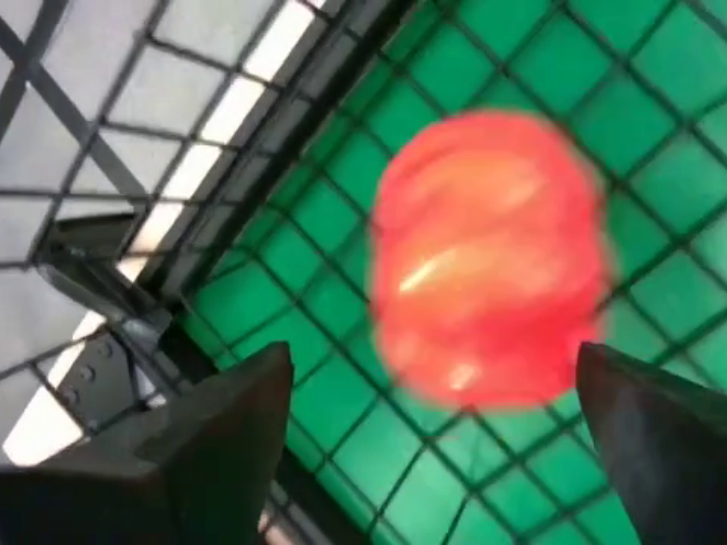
Question: Looking at this photo, what's the depth of the red tomato-like fruit at x=491, y=259?
Answer: 12.2 centimeters.

Question: Looking at this photo, what's the depth of point x=694, y=389?
Answer: 7.7 centimeters.

Question: Looking at this photo, what's the depth of point x=232, y=483?
Answer: 7.7 centimeters.

Question: Looking at this photo, what's the depth of point x=639, y=167?
Answer: 16.1 centimeters.

Question: Looking at this photo, what's the depth of point x=194, y=371?
Answer: 24.1 centimeters.

